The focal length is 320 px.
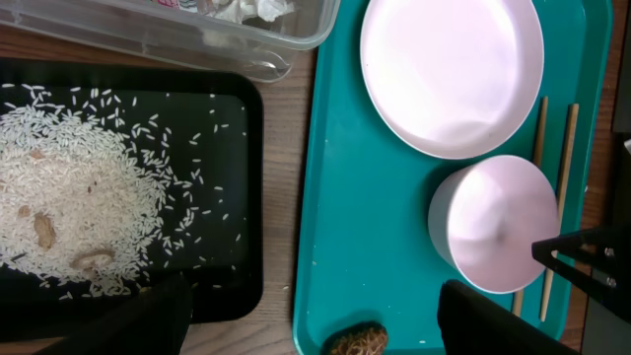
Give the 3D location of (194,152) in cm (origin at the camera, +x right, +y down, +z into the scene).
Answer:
(-10.0, -2.2, 26.3)

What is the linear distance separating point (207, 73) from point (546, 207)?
1.052ft

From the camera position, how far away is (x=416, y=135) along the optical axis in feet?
0.980

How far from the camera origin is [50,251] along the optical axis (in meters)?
0.243

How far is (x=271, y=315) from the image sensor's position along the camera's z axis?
292mm

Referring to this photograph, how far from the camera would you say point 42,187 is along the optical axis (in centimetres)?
23.8

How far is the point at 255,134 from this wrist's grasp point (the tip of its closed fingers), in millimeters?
190

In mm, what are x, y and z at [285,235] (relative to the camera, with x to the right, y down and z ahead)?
(-28, 51, 289)

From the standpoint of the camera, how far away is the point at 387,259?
1.019 feet

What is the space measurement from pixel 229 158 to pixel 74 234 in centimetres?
13.1

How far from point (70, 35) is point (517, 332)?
31.2 centimetres

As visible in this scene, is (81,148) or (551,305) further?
(551,305)

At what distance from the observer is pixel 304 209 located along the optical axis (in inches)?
10.95

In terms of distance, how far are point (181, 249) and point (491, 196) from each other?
29.3 cm

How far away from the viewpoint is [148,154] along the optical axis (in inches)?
10.03

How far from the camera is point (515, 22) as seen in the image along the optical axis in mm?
302

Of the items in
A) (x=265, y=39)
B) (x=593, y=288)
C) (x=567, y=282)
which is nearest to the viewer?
(x=265, y=39)

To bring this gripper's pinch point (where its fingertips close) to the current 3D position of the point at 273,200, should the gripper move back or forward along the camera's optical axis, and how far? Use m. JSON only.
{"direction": "forward", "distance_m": 0.188}

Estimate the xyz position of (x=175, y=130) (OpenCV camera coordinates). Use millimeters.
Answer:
(-114, -39, 258)

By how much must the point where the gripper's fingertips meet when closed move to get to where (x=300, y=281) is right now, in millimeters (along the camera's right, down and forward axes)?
(-13, 57, 187)

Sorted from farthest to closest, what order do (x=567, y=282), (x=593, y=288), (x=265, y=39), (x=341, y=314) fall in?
(x=567, y=282) > (x=341, y=314) > (x=593, y=288) > (x=265, y=39)

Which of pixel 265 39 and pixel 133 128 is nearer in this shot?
pixel 265 39

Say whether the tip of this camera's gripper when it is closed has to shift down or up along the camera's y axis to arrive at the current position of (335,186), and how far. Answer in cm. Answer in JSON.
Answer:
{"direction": "up", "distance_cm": 2.6}

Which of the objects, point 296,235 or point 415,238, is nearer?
point 296,235

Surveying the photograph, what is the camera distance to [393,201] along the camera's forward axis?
30.7 centimetres

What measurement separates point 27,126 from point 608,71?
1.834 ft

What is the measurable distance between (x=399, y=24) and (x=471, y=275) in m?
0.237
